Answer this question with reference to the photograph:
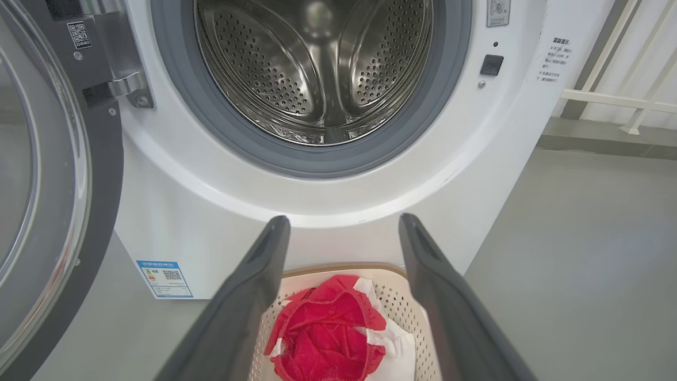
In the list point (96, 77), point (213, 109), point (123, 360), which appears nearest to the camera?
point (96, 77)

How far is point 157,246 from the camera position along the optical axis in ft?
1.466

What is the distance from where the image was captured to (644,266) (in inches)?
26.88

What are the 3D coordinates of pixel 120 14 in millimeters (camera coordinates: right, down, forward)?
(-213, -171, 257)

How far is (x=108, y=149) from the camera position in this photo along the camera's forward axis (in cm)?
27.7

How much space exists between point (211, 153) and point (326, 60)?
0.399 meters

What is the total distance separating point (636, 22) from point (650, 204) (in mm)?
715

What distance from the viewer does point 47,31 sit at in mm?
197

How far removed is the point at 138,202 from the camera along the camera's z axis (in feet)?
1.278

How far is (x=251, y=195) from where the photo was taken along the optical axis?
411 mm

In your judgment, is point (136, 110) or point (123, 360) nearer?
point (136, 110)

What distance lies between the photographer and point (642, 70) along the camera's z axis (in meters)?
1.058

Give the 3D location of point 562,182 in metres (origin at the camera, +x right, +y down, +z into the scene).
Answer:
(0.790, -0.026, 0.958)

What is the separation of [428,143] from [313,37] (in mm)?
413

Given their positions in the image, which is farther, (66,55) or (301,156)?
(301,156)

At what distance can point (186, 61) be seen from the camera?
29.6cm

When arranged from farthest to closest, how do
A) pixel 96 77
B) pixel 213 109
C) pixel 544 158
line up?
1. pixel 544 158
2. pixel 213 109
3. pixel 96 77

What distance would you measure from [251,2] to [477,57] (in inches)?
17.57

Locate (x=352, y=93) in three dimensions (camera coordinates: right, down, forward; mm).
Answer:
(34, -237, 675)

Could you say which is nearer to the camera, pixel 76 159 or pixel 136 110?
pixel 76 159

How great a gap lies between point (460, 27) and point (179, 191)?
15.57 inches

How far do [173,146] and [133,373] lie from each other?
0.393 metres

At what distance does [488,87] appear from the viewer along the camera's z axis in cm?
32.3
